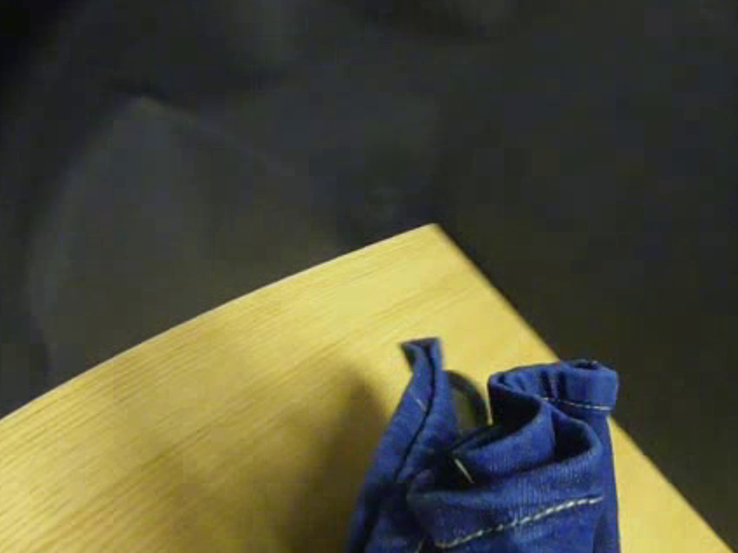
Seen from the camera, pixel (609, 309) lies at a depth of 42.1 centimeters.
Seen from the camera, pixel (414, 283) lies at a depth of 45.6 centimeters.
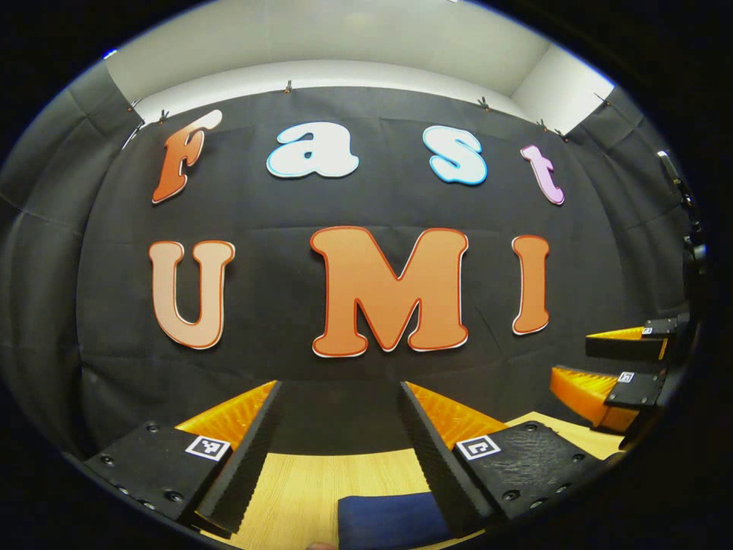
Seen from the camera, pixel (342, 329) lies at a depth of 53.2 centimeters.
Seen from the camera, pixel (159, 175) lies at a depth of 48.5 centimeters.
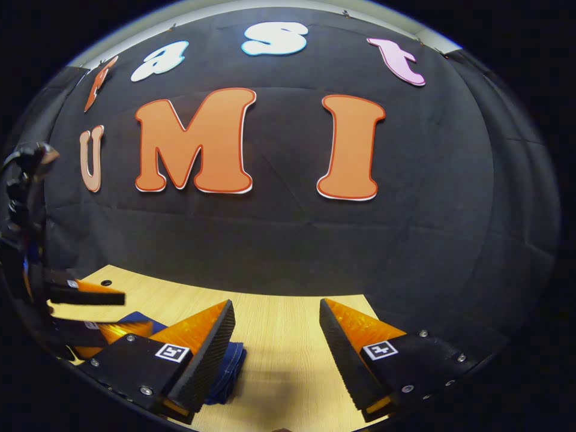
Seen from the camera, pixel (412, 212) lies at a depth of 51.2 centimeters.
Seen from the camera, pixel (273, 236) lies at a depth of 53.3 centimeters.
